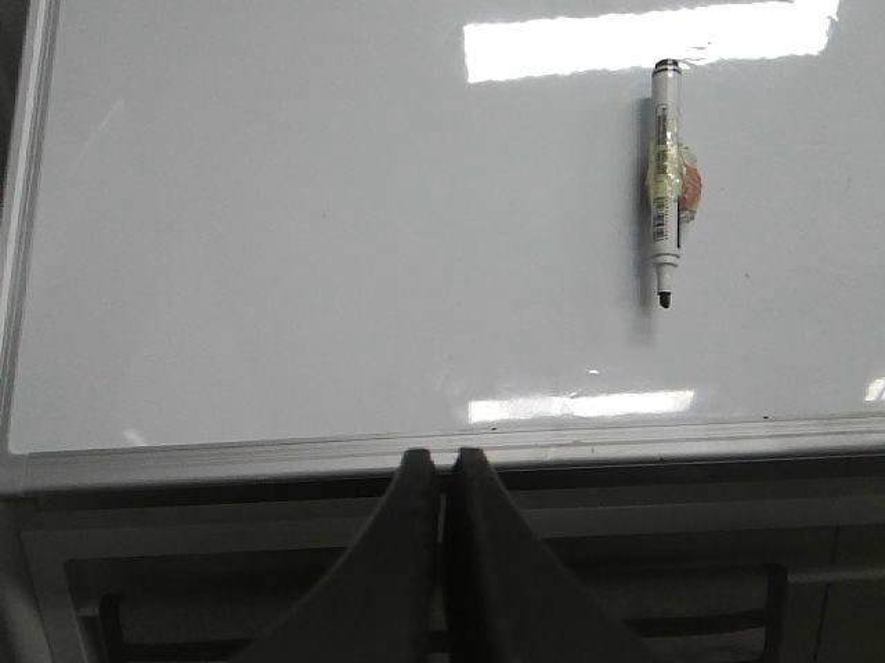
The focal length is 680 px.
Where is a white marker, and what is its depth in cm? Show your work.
Location: (668, 76)
Opposite edges: (666, 60), (666, 307)
Size in the image = 307 − 60 = 247 px
Physical size ≈ 13.4 cm
Depth = focal length × physical size ÷ size in the image = 680 × 13.4 ÷ 247 = 36.9 cm
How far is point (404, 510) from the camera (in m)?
0.09
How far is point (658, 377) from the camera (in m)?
0.35
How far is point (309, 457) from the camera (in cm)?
33.6
